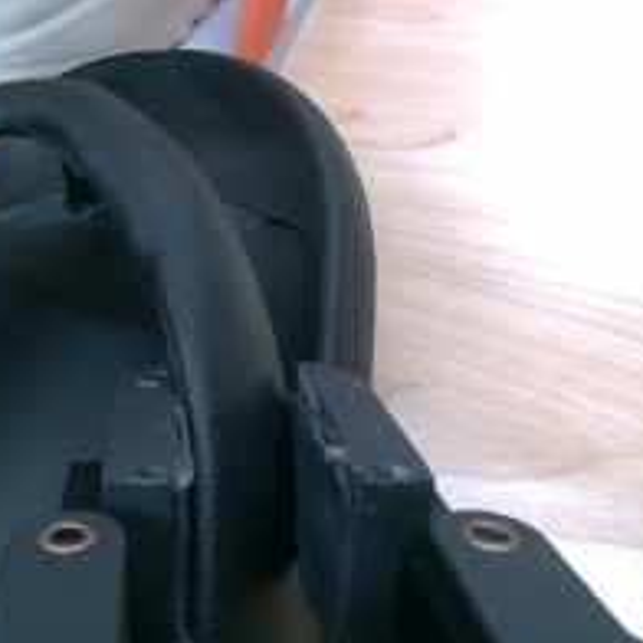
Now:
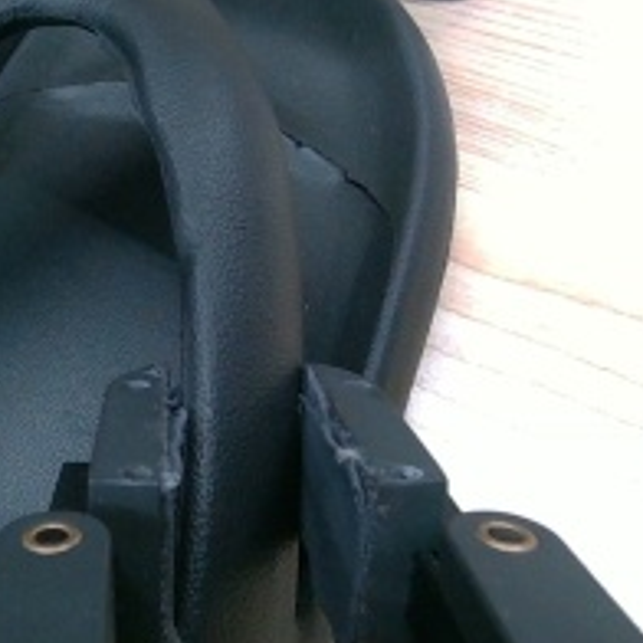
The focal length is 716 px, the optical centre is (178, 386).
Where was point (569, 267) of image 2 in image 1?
hidden
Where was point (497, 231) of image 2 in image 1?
hidden
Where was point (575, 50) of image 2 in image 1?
hidden
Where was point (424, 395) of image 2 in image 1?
hidden
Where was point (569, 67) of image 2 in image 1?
hidden
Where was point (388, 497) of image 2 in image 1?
on the gripper
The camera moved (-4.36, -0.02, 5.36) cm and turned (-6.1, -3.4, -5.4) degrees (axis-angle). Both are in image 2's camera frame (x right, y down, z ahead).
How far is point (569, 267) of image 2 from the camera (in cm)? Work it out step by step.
Match in image 1: hidden, so can't triangulate
Estimated depth ≈ 15.1 cm
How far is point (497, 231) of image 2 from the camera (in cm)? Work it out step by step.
Match in image 1: hidden, so can't triangulate
Estimated depth ≈ 15.7 cm
